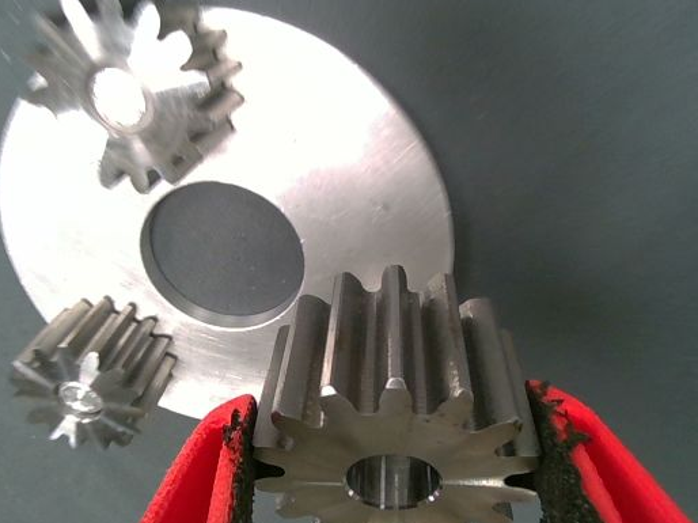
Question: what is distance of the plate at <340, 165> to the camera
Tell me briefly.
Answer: Roughly 14.6 cm.

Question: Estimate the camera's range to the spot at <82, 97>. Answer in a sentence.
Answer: The spot at <82, 97> sits about 11.6 cm away.

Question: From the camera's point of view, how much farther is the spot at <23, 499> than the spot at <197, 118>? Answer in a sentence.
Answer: It's 12.6 cm deeper.

